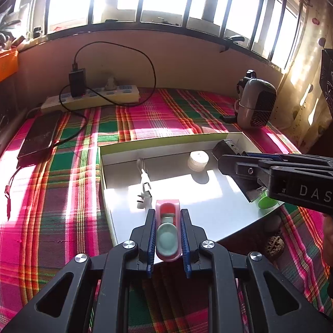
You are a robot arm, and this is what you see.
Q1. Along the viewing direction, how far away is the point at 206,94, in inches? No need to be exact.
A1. 20 inches

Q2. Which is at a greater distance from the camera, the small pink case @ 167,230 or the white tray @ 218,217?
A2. The white tray

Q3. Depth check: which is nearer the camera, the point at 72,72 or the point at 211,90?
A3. The point at 72,72

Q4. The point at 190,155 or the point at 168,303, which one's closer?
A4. The point at 168,303

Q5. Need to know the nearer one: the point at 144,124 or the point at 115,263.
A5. The point at 115,263

